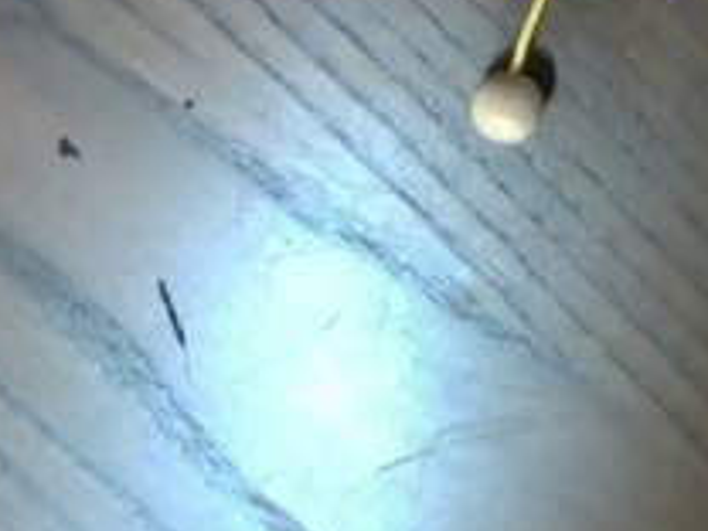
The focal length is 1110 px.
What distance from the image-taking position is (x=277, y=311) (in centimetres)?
21.1

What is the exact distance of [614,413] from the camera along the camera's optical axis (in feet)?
0.673

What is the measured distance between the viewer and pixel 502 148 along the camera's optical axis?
19.0cm

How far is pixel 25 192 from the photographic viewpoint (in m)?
0.213

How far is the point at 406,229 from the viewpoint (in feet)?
0.656

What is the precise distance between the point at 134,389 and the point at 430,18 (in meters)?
0.093

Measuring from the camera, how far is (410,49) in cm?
18.7

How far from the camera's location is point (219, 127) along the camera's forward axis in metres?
0.200

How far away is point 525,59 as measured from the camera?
7.22 inches

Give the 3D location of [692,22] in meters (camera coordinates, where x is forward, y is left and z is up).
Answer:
(0.175, -0.056, 0.040)

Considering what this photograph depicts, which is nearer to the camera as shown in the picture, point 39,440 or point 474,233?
point 474,233

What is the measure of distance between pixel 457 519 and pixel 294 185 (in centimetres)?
7.4

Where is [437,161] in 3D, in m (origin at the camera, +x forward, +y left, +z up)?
(0.194, -0.015, 0.018)

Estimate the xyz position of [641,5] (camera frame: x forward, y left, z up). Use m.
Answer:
(0.176, -0.047, 0.043)

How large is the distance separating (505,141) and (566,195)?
1.6 centimetres

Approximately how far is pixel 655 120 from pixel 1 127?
115 mm

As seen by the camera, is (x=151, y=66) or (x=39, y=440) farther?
(x=39, y=440)

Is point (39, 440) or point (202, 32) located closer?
point (202, 32)

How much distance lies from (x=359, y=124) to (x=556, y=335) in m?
0.052

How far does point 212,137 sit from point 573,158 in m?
0.063

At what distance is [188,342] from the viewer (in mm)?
217
